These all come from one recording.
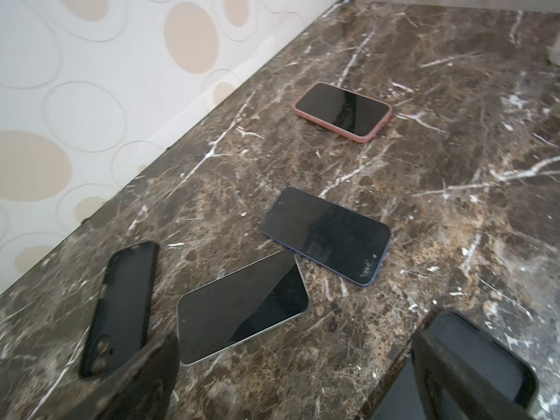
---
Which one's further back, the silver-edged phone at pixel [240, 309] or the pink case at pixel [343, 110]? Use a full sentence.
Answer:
Checking the silver-edged phone at pixel [240, 309] against the pink case at pixel [343, 110], the farther from the camera turns out to be the pink case.
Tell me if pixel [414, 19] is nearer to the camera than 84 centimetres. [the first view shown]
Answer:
yes
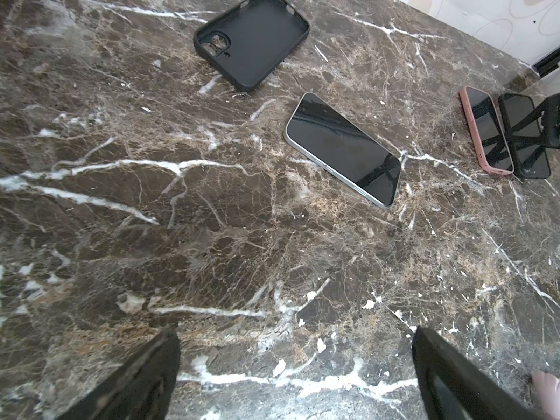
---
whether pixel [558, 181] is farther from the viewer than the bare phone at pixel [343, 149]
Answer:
yes
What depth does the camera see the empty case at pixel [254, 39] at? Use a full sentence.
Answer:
The distance between the lens and the empty case at pixel [254, 39] is 27.6 centimetres.
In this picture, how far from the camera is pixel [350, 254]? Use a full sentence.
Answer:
Relative to the camera, pixel [350, 254] sits at a depth of 23.5 centimetres.
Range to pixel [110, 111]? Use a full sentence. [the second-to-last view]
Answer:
Pixel [110, 111] appears at a camera distance of 42.0 centimetres.
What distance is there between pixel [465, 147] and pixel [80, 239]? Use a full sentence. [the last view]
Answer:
Pixel [465, 147] and pixel [80, 239] sit about 48.1 centimetres from each other.
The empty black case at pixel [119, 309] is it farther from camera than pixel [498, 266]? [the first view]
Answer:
yes
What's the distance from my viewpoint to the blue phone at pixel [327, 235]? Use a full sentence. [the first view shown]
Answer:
The blue phone at pixel [327, 235] sits 26.6 centimetres from the camera.
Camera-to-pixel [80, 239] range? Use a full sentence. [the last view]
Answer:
Pixel [80, 239] has a depth from the camera of 17.5 centimetres.
